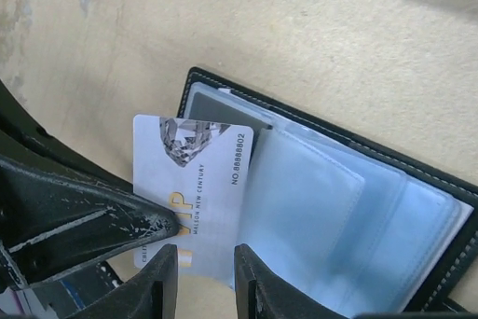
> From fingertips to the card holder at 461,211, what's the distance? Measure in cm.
about 9.2 centimetres
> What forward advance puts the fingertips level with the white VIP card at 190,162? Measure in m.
about 0.044 metres
